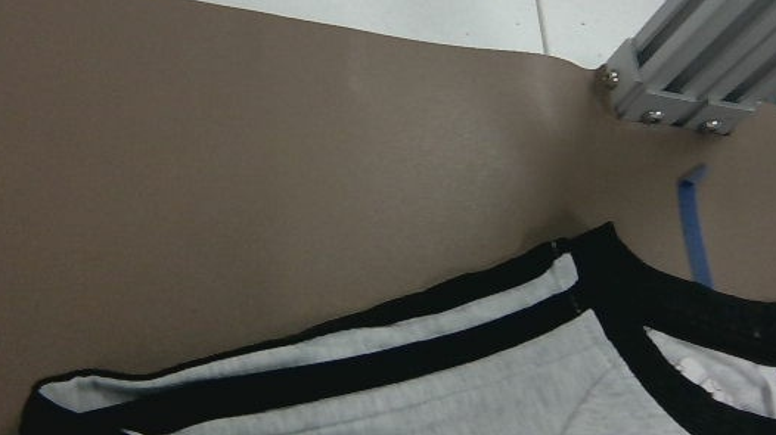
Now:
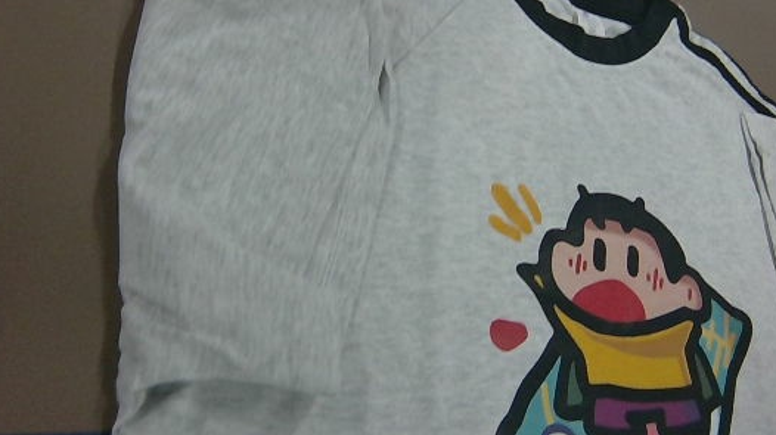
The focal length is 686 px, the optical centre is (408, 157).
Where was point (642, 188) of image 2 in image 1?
out of view
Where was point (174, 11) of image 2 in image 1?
out of view
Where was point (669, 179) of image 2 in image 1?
out of view
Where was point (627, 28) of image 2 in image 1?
out of view
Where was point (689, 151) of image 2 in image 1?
out of view
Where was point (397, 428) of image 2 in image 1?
out of view
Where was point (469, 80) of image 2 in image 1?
out of view
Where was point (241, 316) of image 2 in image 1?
out of view
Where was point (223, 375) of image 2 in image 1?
out of view
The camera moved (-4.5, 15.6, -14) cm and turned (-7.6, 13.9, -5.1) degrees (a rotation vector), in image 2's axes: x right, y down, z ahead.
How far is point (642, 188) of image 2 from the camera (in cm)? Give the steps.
Same point in image 1: out of view, so can't triangulate
Estimated depth ≈ 42.8 cm
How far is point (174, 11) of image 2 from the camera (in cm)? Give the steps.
Same point in image 1: out of view, so can't triangulate
Estimated depth ≈ 29.5 cm
